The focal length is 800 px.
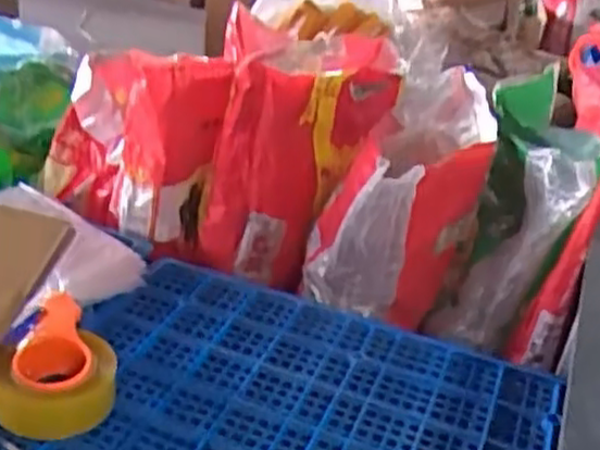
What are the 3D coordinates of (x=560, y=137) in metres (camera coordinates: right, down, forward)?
(0.343, -0.115, 1.057)

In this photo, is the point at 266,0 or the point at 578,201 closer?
the point at 578,201

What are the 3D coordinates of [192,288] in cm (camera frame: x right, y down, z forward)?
(-14.7, 8.8, 110.1)

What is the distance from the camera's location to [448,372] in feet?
3.296

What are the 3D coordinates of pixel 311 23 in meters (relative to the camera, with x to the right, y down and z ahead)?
(0.028, -0.489, 1.947)

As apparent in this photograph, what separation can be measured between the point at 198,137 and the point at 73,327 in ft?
1.551

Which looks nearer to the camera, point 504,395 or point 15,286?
point 15,286

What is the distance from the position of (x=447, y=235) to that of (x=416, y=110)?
0.240 m

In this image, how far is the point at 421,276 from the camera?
1126mm

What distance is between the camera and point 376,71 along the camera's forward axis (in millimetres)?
1260

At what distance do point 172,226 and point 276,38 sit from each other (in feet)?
1.236

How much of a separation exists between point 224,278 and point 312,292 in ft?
0.435

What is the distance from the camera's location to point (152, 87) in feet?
3.890

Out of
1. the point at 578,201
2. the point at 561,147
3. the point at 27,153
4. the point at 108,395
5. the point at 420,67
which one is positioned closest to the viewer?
the point at 108,395

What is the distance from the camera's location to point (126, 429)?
86.1 cm

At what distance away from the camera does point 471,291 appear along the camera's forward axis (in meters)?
1.100

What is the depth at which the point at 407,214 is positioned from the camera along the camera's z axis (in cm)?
102.1

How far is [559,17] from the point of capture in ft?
8.906

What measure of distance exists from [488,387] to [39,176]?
89.3cm

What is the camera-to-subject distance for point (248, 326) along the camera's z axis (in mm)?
1047

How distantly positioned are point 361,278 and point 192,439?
14.07 inches

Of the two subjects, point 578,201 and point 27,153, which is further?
point 27,153

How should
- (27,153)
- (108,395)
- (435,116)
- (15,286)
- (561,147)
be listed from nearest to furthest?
(15,286) < (108,395) < (561,147) < (435,116) < (27,153)
